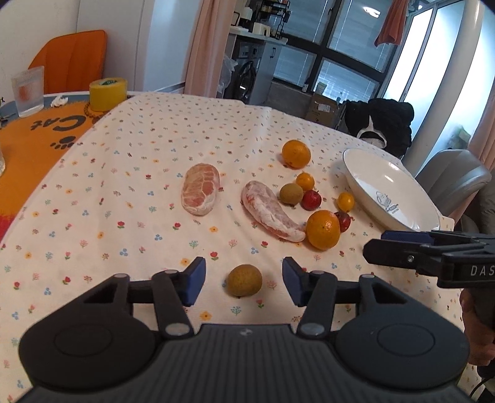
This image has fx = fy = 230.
[request] How wide is the small brownish-yellow round fruit at (244, 281) from the gripper's point of view? Use a full sentence.
[reply] The small brownish-yellow round fruit at (244, 281) is approximately 3 cm in width.
[request] What distance separates the cream floral tablecloth at (124, 174) from the camera? Use a full sentence.
[reply] The depth at the cream floral tablecloth at (124, 174) is 23 cm.
[request] Where along the depth axis is the curved peeled pomelo wedge at (272, 211), counting from the camera? Use a full sentence.
[reply] The range from the camera to the curved peeled pomelo wedge at (272, 211) is 23 cm.
